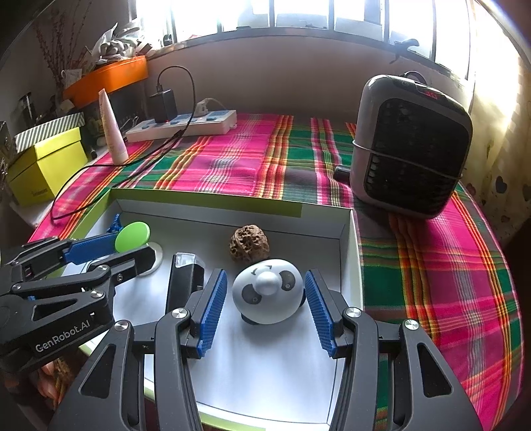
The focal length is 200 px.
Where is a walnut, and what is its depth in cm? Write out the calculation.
Location: (247, 248)
Edge pixels: (229, 248), (268, 241)
Span in the image = √((268 − 229)² + (248 − 241)²) = 40 px
Actual span ≈ 2.8 cm
Depth = focal length × actual span ÷ span in the image = 200 × 2.8 ÷ 40 = 14.0 cm
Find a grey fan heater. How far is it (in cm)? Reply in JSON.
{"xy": [412, 146], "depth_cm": 12.7}
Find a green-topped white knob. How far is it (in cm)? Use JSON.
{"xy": [132, 235], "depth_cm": 13.4}
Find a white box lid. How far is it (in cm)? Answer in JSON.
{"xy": [232, 207], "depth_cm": 16.1}
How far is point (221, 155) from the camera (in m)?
0.273
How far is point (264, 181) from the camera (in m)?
0.224
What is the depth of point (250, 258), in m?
0.130
